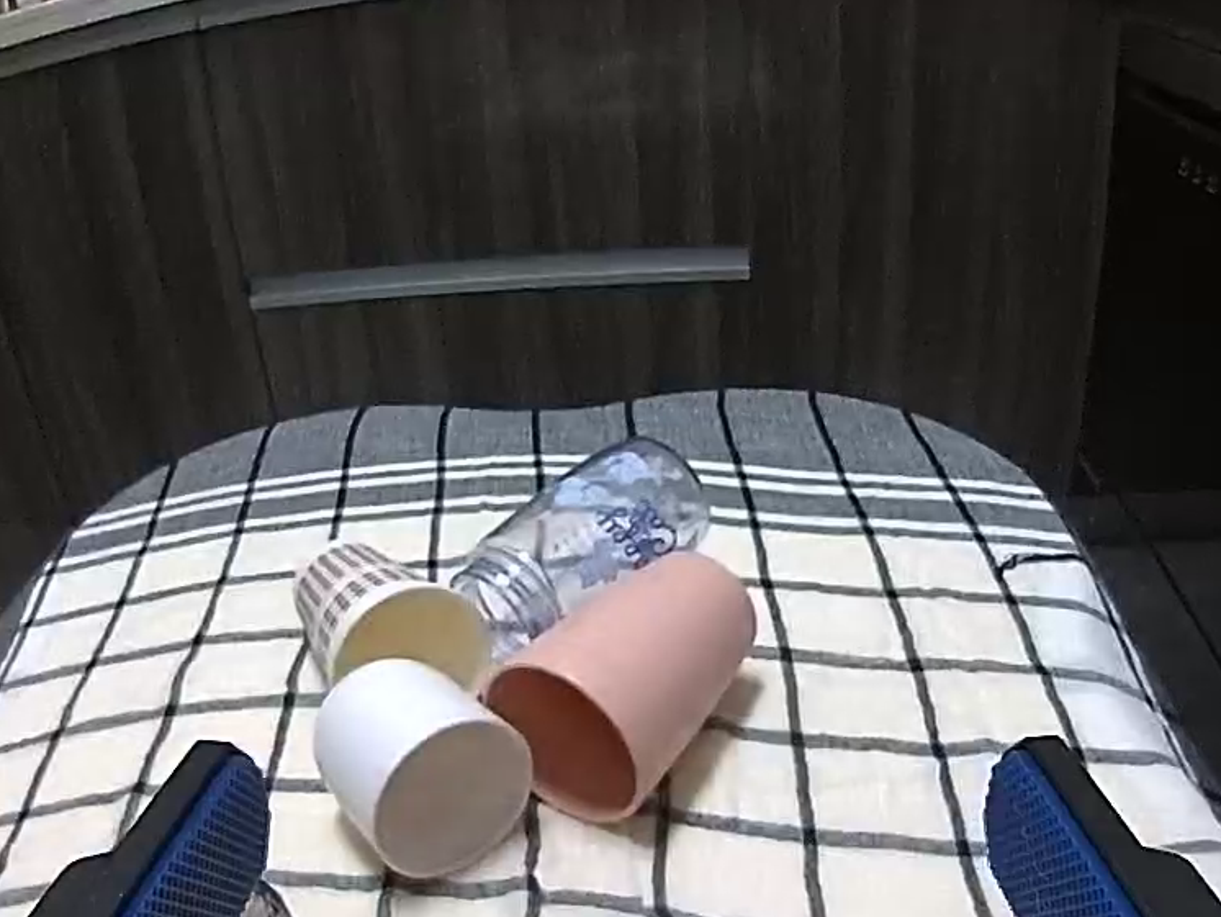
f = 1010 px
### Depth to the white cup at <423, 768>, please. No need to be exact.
33 centimeters

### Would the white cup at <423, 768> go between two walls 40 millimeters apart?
no

